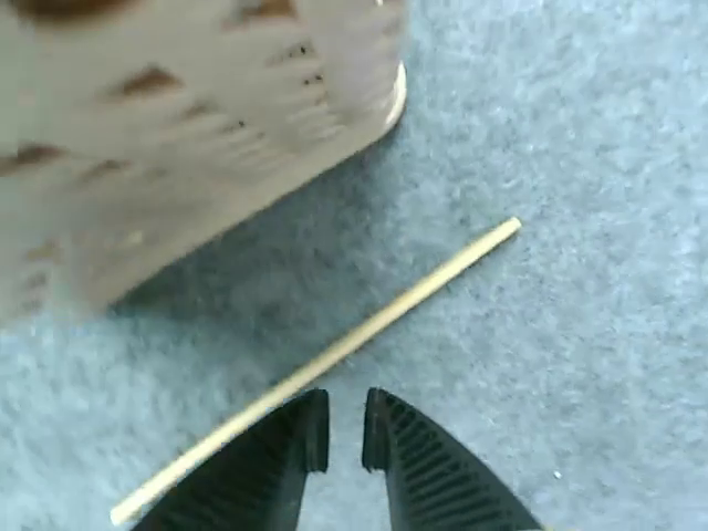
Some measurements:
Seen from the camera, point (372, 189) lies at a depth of 13.8 cm.
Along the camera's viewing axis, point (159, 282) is 15.1 cm out.
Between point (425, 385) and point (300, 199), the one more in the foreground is point (300, 199).
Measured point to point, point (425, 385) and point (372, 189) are 7.4 cm apart.
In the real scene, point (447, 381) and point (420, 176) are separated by 7.4 cm, point to point.
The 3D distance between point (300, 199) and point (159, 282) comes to 5.2 cm.
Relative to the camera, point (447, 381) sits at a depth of 17.1 cm.
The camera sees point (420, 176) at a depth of 13.7 cm.
